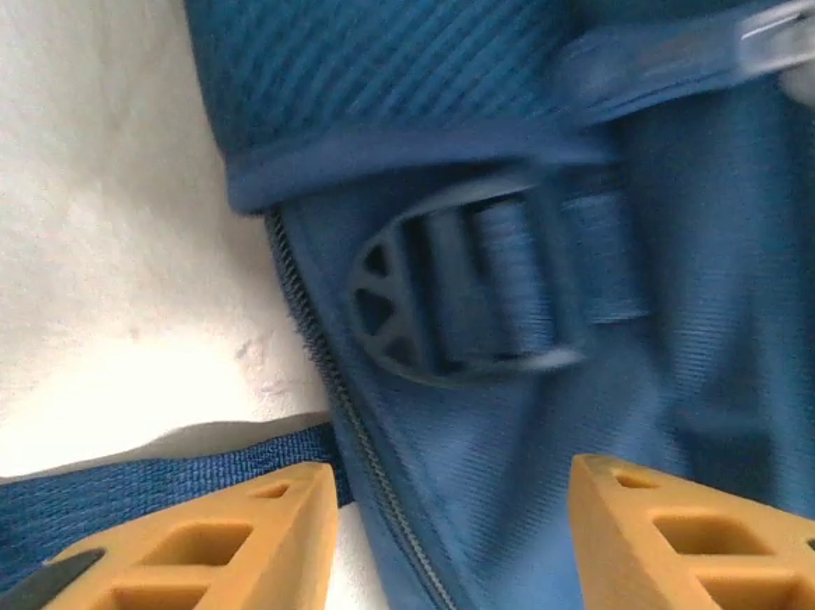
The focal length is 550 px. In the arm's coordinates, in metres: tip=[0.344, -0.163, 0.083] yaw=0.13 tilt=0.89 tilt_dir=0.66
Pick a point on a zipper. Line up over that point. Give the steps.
Zipper: at (300, 305)
Spot straight below the gripper: (258, 406)
Error right in the picture ≈ -0.007 m, after correcting for the viewing angle (in raw pixels, the point is right of the landing spot)
Error up in the picture ≈ 0.028 m
Picture right, in the arm's axes = (cos(yaw), sin(yaw)) = (cos(0.13), sin(0.13)) = (0.992, 0.130)
Picture up, in the arm's axes = (-sin(yaw), cos(yaw)) = (-0.130, 0.992)
Move = error right × picture right + error up × picture up = -0.007 × (0.992, 0.130) + 0.028 × (-0.130, 0.992) = (-0.011, 0.027) m
Target = tip + move = (0.344, -0.163) + (-0.011, 0.027) = (0.333, -0.136) m
Length of the move = √((-0.011)² + 0.027²) = 0.029 m
Lined up already (within 0.02 m)? 0.029 ≥ 0.02, so no
